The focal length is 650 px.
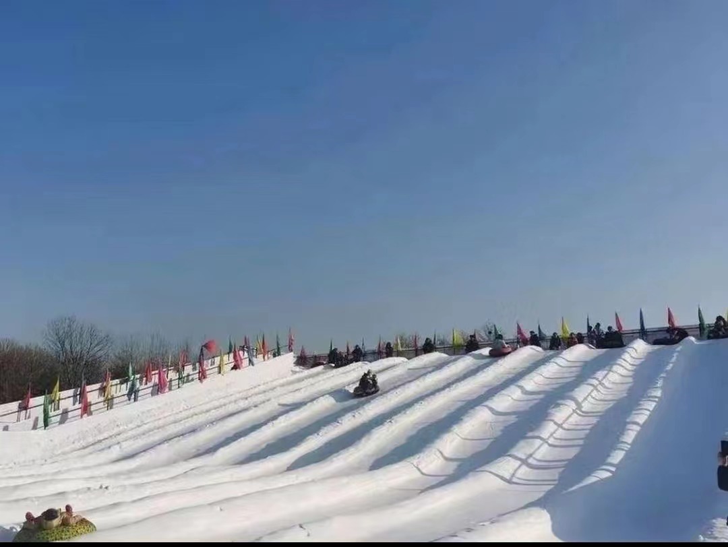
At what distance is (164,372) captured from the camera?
66.0 ft

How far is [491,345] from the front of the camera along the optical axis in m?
24.1

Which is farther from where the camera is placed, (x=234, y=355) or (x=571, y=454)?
(x=234, y=355)

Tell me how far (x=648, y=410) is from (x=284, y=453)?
6.94m

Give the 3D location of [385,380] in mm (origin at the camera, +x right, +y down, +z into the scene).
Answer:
(618, 3130, 18875)

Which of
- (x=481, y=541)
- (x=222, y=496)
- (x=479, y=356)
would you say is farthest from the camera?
(x=479, y=356)

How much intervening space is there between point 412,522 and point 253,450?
5960 millimetres

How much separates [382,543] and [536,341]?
18.9m

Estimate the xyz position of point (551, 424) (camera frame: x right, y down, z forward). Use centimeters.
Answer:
(347, 279, 1199)

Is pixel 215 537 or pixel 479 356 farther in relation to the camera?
pixel 479 356

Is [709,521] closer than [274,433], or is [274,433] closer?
[709,521]

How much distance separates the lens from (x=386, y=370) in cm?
2047

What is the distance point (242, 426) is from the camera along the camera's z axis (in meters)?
15.0

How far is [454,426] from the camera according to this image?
1255cm

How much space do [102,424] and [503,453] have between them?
11018 millimetres

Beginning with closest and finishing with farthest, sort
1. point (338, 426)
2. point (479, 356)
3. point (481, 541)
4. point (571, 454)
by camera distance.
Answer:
point (481, 541) < point (571, 454) < point (338, 426) < point (479, 356)

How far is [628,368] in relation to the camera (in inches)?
665

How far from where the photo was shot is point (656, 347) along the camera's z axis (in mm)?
20016

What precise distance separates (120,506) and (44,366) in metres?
38.3

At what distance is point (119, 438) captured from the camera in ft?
50.5

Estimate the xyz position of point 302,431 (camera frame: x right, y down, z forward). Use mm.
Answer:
(-1326, 3398, 13938)

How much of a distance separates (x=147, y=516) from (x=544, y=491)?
518 centimetres

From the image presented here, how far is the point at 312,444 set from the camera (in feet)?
41.0
